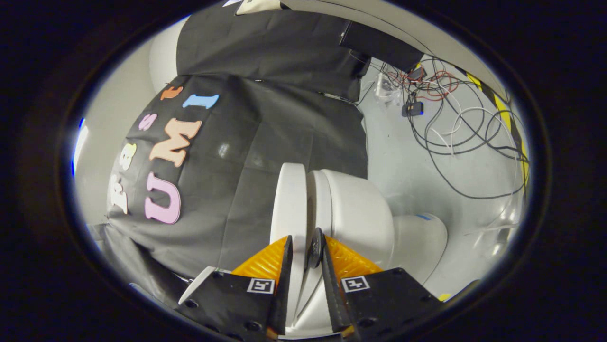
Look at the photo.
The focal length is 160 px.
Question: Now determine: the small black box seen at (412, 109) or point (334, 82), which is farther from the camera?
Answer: Point (334, 82) lies farther out.

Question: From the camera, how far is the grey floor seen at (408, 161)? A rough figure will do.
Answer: It's roughly 528 mm from the lens.

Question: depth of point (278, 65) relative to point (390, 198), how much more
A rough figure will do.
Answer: Roughly 193 mm.

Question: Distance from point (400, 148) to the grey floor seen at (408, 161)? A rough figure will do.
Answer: Approximately 90 mm.

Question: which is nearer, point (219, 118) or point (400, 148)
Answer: Point (400, 148) is nearer the lens.

